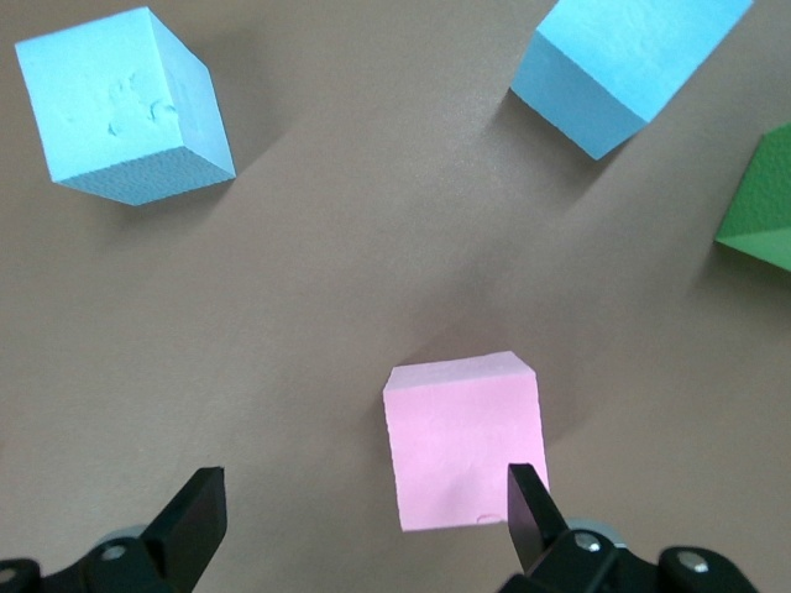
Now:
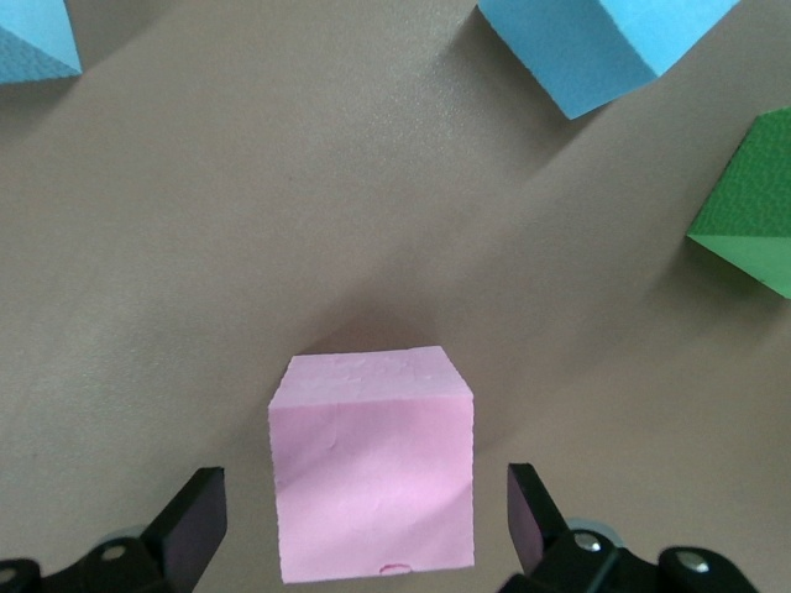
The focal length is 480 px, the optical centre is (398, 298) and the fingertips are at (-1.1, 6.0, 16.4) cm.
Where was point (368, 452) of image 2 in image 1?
[458, 423]
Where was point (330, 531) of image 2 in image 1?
[435, 488]
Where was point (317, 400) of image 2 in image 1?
[417, 385]
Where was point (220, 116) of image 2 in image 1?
[329, 193]
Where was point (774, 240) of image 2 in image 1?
[781, 232]
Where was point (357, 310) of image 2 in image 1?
[441, 327]
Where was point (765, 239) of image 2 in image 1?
[775, 232]
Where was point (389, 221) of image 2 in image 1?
[460, 255]
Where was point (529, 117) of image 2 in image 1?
[562, 163]
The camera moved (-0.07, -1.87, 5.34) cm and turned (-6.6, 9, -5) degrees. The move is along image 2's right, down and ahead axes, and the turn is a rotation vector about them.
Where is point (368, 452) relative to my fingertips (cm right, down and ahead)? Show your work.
In image 1: (458, 423)
Lens distortion: small
With the camera's turn undone = (458, 423) rotated by (6.6, -9, 5) degrees = (373, 366)
Parallax in y = 366 - 452 = -86 px
Pixels from centre = 366 - 298 = 68 px
Depth = (focal length * move down - pixels from centre * move ahead) / parallax = (480 * (-1.87) - 68 * 5.34) / (-86) = (-897.6 - 363.12) / (-86) = -1260.72 / (-86) = 14.7 cm
Right of the camera = (x - centre x) * depth / focal length = (368 - 398) * 14.7 / 480 = -0.9 cm
Down from the camera = (y - centre y) * depth / focal length = (452 - 298) * 14.7 / 480 = 4.7 cm
Offset = (right, down, depth) - fingertips = (-0.9, 4.7, 14.7) - (-1.1, 6.0, 16.4) = (0.2, -1.3, -1.7) cm
Between the fingers? maybe
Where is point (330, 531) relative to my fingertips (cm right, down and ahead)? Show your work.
In image 1: (435, 488)
Lens distortion: small
With the camera's turn undone = (435, 488) rotated by (6.6, -9, 5) degrees = (346, 426)
Parallax in y = 426 - 531 = -105 px
Pixels from centre = 426 - 298 = 128 px
Depth = (focal length * move down - pixels from centre * move ahead) / parallax = (480 * (-1.87) - 128 * 5.34) / (-105) = (-897.6 - 683.52) / (-105) = -1581.12 / (-105) = 15.1 cm
Right of the camera = (x - centre x) * depth / focal length = (330 - 398) * 15.1 / 480 = -2.1 cm
Down from the camera = (y - centre y) * depth / focal length = (531 - 298) * 15.1 / 480 = 7.3 cm
Offset = (right, down, depth) - fingertips = (-2.1, 7.3, 15.1) - (-1.1, 6.0, 16.4) = (-1.0, 1.3, -1.3) cm
Between the fingers? maybe
